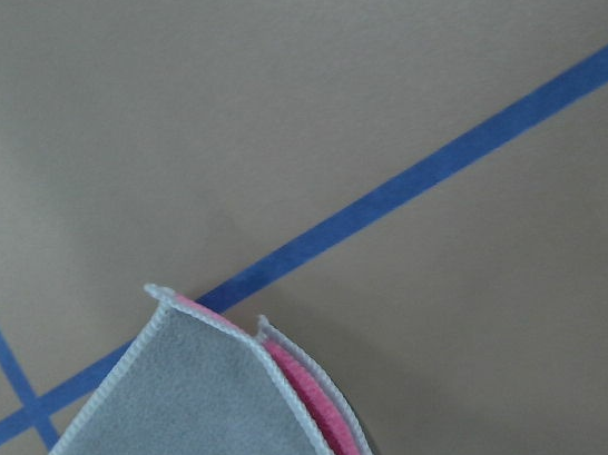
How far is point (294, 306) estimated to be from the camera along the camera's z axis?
0.660 feet

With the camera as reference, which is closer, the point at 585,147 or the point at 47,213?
the point at 585,147

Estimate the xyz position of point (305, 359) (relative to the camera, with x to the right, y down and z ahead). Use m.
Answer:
(0.001, 0.052, 0.199)

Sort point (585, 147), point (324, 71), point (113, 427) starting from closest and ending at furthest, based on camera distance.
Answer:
point (585, 147), point (324, 71), point (113, 427)

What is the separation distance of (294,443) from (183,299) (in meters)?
0.071

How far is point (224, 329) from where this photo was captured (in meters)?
0.193

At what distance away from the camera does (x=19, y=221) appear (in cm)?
23.2

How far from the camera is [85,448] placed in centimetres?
22.3

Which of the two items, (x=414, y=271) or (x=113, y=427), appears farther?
(x=113, y=427)

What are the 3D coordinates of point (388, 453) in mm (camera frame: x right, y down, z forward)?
(33, 88, 198)

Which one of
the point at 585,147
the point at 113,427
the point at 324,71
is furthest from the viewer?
the point at 113,427

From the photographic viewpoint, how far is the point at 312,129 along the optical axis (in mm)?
191

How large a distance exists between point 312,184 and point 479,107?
65 millimetres

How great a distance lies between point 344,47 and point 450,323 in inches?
4.21

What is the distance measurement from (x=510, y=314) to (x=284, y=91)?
4.53 inches

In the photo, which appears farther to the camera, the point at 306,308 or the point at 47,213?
the point at 47,213

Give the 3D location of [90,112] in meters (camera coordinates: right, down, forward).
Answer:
(-0.088, -0.048, 0.216)

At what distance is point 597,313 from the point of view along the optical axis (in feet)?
0.564

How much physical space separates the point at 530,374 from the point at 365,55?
0.420 feet

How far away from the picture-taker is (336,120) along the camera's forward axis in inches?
7.42

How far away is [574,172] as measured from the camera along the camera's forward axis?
169 millimetres

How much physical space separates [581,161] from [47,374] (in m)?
0.238

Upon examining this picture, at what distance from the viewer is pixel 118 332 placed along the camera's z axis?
22.4cm
